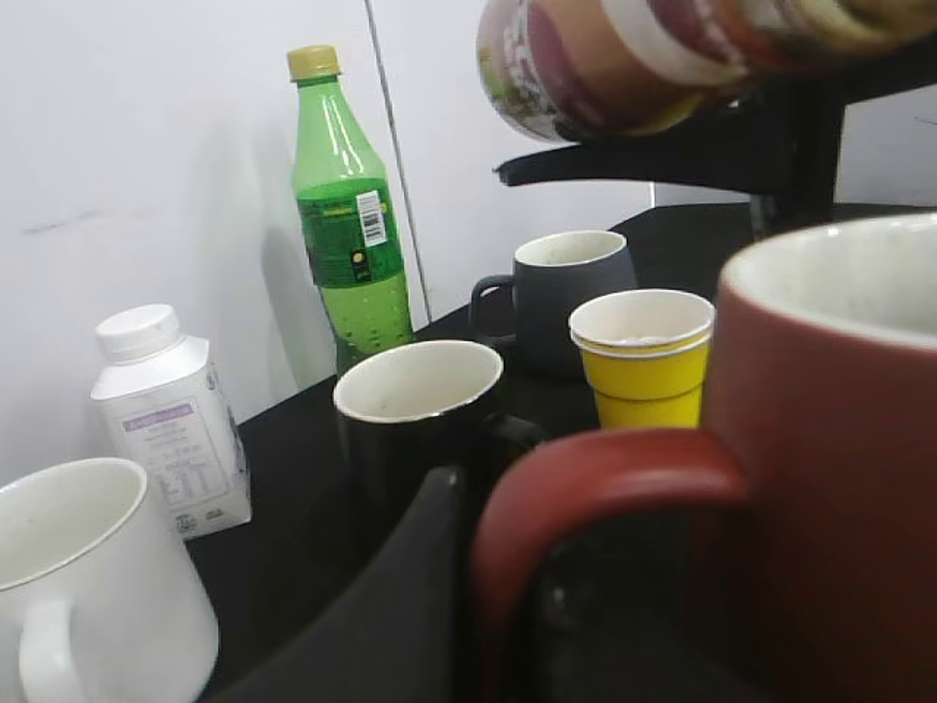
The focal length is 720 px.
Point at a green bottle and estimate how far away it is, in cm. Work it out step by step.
Pixel: (344, 220)
Endpoints: (299, 215), (389, 196)
Span in the image = √((389 - 299)² + (215 - 196)²) = 92 px
True span ≈ 5.8 cm
Depth = focal length × true span / span in the image = 720 × 5.8 / 92 = 45.4 cm
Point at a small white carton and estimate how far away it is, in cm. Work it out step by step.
Pixel: (169, 418)
Endpoints: (129, 309), (203, 535)
Span in the image = √((203 - 129)² + (535 - 309)²) = 238 px
True span ≈ 12.5 cm
Depth = focal length × true span / span in the image = 720 × 12.5 / 238 = 37.8 cm
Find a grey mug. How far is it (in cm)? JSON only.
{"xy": [564, 293], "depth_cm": 46.4}
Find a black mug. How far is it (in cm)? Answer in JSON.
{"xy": [426, 425], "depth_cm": 30.0}
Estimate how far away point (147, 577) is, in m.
0.264
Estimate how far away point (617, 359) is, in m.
0.348
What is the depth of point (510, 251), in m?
0.708
